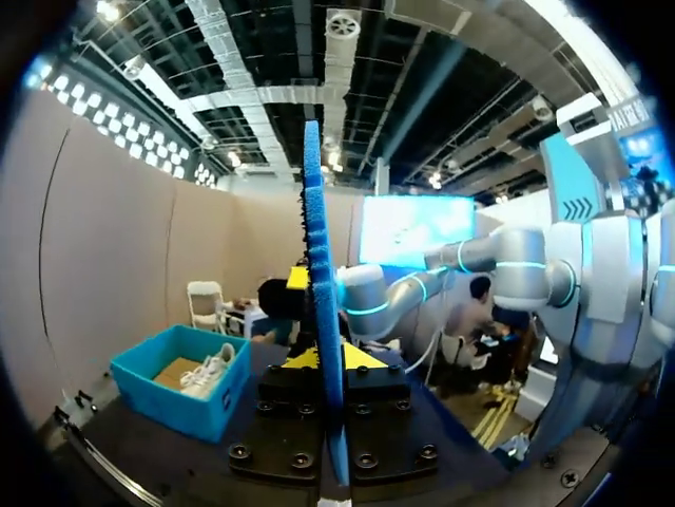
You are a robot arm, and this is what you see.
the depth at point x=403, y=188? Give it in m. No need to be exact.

About 7.8 meters from the camera.

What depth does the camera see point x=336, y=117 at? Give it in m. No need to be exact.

4.5 meters or so.

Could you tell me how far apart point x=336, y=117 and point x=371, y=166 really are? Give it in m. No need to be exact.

It comes to 2.8 meters.

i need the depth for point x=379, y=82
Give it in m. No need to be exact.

Close to 3.6 meters.

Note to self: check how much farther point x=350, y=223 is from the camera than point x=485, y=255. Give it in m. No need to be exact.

Point x=350, y=223 is farther by 2.0 meters.

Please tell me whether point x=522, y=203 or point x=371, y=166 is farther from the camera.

Farther: point x=371, y=166

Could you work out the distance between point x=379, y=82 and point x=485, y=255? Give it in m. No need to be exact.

roughly 5.0 meters

